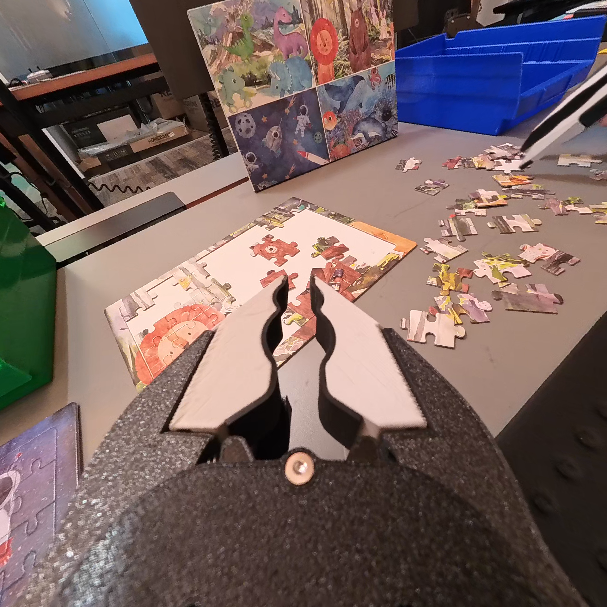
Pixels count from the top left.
Q1. What's the depth of the surface at [552, 101] in this frame? Tell me briefly.
A1. Close to 43.8 cm.

Q2. How far would I have to move to get from the surface at [290, 144] to the surface at [83, 61] in a straight line? Tell me briefly.
A2. About 387.9 cm, straight-line.

Q3. Straight-line distance, the surface at [69, 301] to the surface at [552, 101]? Tell me briefly.
A3. Estimated: 81.3 cm.

Q4. Would you say the surface at [196, 162] or the surface at [2, 85] is farther from the camera? Answer in a sentence.
A4. The surface at [196, 162] lies farther out.

Q5. Any idea how far the surface at [196, 162] is from the surface at [595, 332]? Tell me briefly.
A5. Best guess: 327.4 cm.

Q6. Tell me whether the surface at [69, 301] is closer to the camera than the surface at [290, 144].
A6. Yes.

